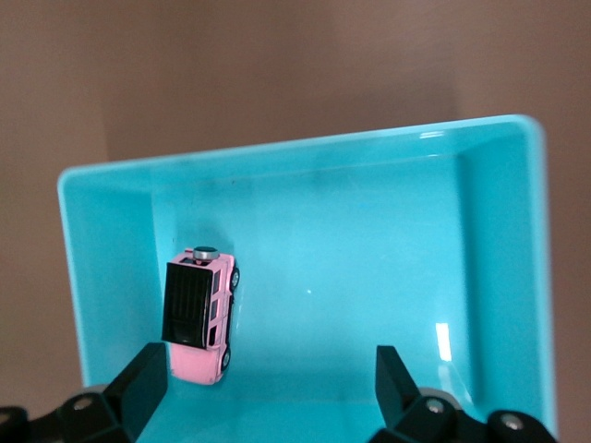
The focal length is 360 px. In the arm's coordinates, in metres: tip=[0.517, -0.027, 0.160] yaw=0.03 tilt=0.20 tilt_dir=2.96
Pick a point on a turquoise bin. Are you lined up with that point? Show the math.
Turquoise bin: pixel (401, 237)
Going straight down, the gripper lands at: (317, 279)
Gap right in the image ≈ 0.070 m
Gap up in the image ≈ 0.037 m
Image right, in the arm's axes = (cos(yaw), sin(yaw)) = (cos(0.03), sin(0.03)) = (1.000, 0.030)
Image up, in the arm's axes = (-sin(yaw), cos(yaw)) = (-0.030, 1.000)
Move = gap right × image right + gap up × image up = 0.070 × (1.000, 0.030) + 0.037 × (-0.030, 1.000) = (0.069, 0.039) m
Target = tip + move = (0.517, -0.027) + (0.069, 0.039) = (0.586, 0.012) m
Length of the move = √(0.069² + 0.039²) = 0.079 m
Lined up (within 0.02 m)? 0.079 ≥ 0.02, so no
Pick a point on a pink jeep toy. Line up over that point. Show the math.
Pink jeep toy: pixel (201, 276)
Going straight down, the gripper lands at: (317, 279)
Gap right in the image ≈ -0.084 m
Gap up in the image ≈ 0.011 m
Image right, in the arm's axes = (cos(yaw), sin(yaw)) = (cos(0.03), sin(0.03)) = (1.000, 0.030)
Image up, in the arm's axes = (-sin(yaw), cos(yaw)) = (-0.030, 1.000)
Move = gap right × image right + gap up × image up = -0.084 × (1.000, 0.030) + 0.011 × (-0.030, 1.000) = (-0.084, 0.008) m
Target = tip + move = (0.517, -0.027) + (-0.084, 0.008) = (0.433, -0.019) m
Length of the move = √((-0.084)² + 0.008²) = 0.084 m
Lined up before the move (within 0.02 m)? 0.084 ≥ 0.02, so no
